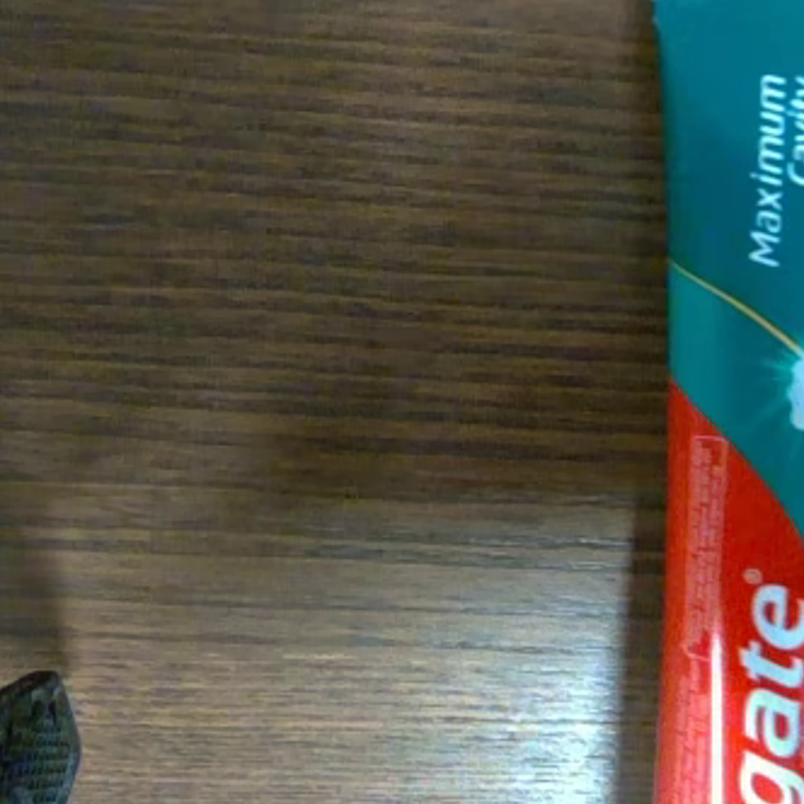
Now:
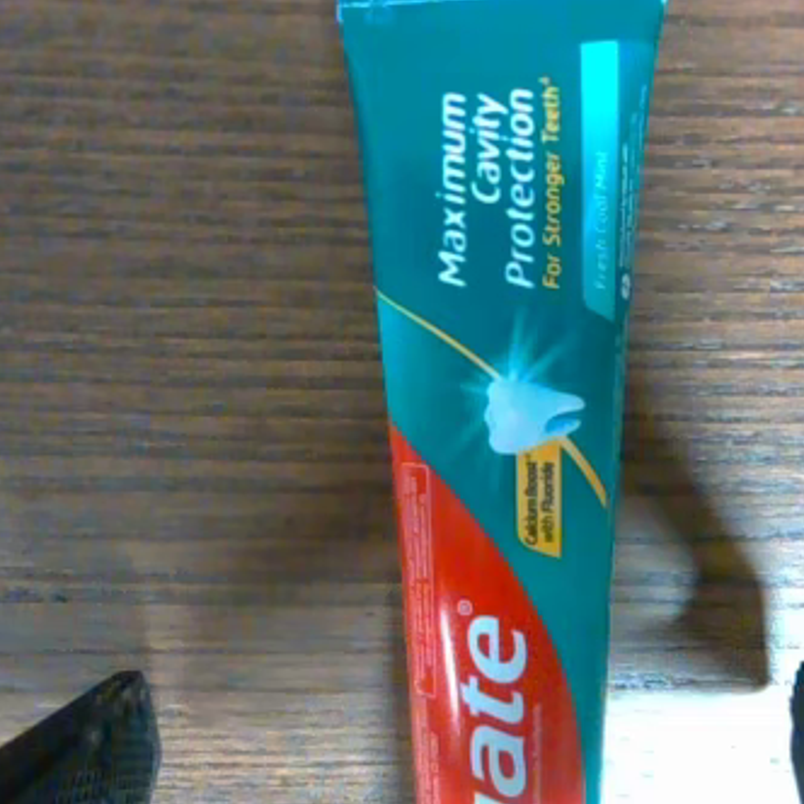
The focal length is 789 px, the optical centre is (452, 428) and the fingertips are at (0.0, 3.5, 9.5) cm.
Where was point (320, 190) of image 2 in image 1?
[604, 164]
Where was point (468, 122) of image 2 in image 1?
[787, 104]
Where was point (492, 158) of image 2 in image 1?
out of view
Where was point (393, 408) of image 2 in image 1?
[685, 381]
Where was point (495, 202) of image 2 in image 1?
out of view
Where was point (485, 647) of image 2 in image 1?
[770, 615]
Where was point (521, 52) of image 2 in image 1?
out of view
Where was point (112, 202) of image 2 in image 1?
[402, 168]
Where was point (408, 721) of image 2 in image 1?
[661, 682]
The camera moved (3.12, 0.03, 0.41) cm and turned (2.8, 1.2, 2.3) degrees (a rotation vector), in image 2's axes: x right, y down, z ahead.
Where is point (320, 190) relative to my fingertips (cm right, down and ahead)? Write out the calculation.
Match in image 1: (604, 164)
Lens distortion: small
Without the rotation = (604, 164) rotated by (-2.8, -1.2, -2.3) degrees = (575, 202)
Shift in x = 575 - 320 = 255 px
Pixels from centre = 575 - 452 = 123 px
Depth = (focal length × move right - pixels from centre × move ahead) / shift = (789 × 3.12 - 123 × 0.41) / 255 = (2461.68 - 50.43) / 255 = 2411.25 / 255 = 9.5 cm
Right of the camera = (x - centre x) × depth / focal length = (320 - 452) × 9.5 / 789 = -1.6 cm
Down from the camera = (y - centre y) × depth / focal length = (190 - 428) × 9.5 / 789 = -2.9 cm
Offset = (right, down, depth) - fingertips = (-1.6, -2.9, 9.5) - (0.0, 3.5, 9.5) = (-1.6, -6.4, 0.0) cm
Would the fingertips close on that exact spot? no
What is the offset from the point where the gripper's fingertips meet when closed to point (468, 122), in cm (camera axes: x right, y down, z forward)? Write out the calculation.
Match in image 1: (787, 104)
Lens distortion: small
Without the rotation = (787, 104) rotated by (-2.8, -1.2, -2.3) degrees = (749, 138)
Shift in x = 749 - 468 = 281 px
Pixels from centre = 749 - 452 = 297 px
Depth = (focal length × move right - pixels from centre × move ahead) / shift = (789 × 3.12 - 297 × 0.41) / 281 = (2461.68 - 121.77) / 281 = 2339.91 / 281 = 8.3 cm
Right of the camera = (x - centre x) × depth / focal length = (468 - 452) × 8.3 / 789 = 0.2 cm
Down from the camera = (y - centre y) × depth / focal length = (122 - 428) × 8.3 / 789 = -3.2 cm
Offset = (right, down, depth) - fingertips = (0.2, -3.2, 8.3) - (0.0, 3.5, 9.5) = (0.2, -6.7, -1.2) cm
Would the fingertips close on that exact spot? no
